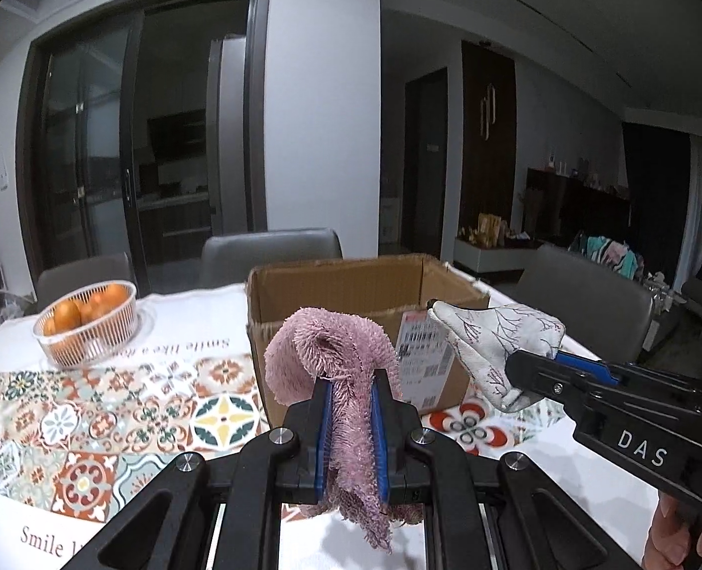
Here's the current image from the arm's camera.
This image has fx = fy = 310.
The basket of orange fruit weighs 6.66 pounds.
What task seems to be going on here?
Moving cloths with grippers, near a box
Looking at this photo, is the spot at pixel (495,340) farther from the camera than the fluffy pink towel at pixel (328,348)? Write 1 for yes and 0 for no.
1
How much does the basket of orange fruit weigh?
The basket of orange fruit weighs 6.66 pounds.
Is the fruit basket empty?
No, it has fruit in it.
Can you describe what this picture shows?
Two black grippers hold cloth items, one pink and fluffy and one pale with a branch pattern, near an open cardboard box on a table with a patterned cover and a basket of orange fruit.
